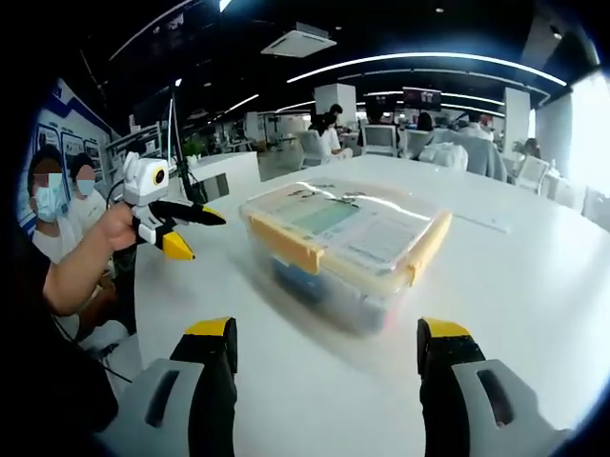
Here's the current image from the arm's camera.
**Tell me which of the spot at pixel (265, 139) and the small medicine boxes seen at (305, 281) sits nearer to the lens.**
The small medicine boxes seen at (305, 281).

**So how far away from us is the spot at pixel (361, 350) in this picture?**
16.1 centimetres.

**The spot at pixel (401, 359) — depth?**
14.7 centimetres.

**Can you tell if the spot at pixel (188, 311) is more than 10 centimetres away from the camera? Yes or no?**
Yes.

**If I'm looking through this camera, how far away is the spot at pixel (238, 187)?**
195.4 centimetres.

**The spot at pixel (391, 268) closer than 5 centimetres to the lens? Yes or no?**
No.

